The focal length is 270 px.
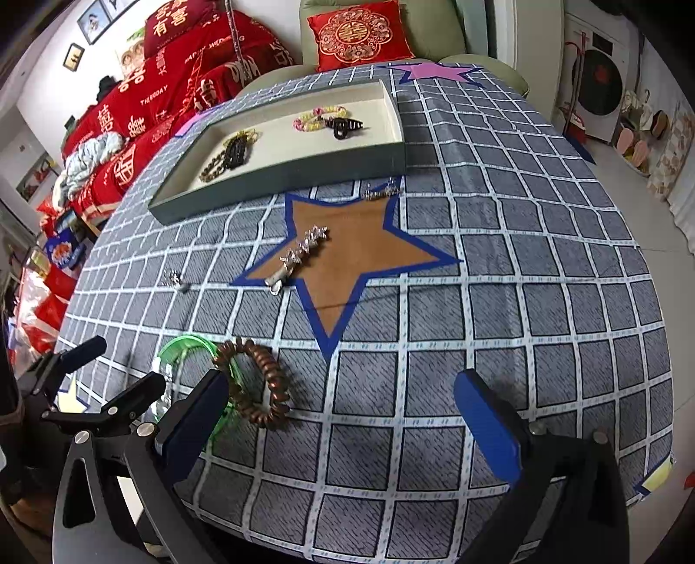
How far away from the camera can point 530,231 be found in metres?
0.16

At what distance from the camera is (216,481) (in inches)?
5.08

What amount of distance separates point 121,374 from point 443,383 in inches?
10.71

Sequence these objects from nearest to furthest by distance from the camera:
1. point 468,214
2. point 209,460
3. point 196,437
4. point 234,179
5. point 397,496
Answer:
point 196,437, point 397,496, point 209,460, point 468,214, point 234,179

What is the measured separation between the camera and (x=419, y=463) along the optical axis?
0.383 feet

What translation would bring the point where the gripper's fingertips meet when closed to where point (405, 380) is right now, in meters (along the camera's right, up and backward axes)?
(0.034, -0.009, -0.009)

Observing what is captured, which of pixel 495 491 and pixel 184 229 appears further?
pixel 184 229

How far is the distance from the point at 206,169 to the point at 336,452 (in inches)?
13.94

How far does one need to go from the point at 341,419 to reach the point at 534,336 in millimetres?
124

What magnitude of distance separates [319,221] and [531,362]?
181mm

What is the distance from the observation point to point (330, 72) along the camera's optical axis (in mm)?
446

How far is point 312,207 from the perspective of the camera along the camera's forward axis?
0.713ft

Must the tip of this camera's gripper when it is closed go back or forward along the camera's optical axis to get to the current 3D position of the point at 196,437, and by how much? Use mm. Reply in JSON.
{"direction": "back", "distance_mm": 53}

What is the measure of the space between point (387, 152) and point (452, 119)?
0.481ft

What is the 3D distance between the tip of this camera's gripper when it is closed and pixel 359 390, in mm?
22

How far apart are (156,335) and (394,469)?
0.21 m

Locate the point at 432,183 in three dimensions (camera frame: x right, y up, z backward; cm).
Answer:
(7.8, 9.6, -20.3)

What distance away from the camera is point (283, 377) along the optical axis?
0.15 meters

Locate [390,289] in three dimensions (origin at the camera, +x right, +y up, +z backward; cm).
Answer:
(3.1, 0.4, -16.6)

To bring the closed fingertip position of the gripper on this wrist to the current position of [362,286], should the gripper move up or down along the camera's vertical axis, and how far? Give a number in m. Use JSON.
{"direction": "up", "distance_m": 0.043}

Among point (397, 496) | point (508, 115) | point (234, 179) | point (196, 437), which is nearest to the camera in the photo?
point (196, 437)

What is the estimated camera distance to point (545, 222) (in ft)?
0.53

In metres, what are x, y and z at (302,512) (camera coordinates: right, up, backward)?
(-0.021, -0.121, -0.113)

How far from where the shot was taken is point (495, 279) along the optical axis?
15.1cm

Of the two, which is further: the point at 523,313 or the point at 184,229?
the point at 184,229

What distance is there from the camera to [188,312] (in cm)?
19.6

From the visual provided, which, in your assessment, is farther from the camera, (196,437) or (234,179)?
(234,179)
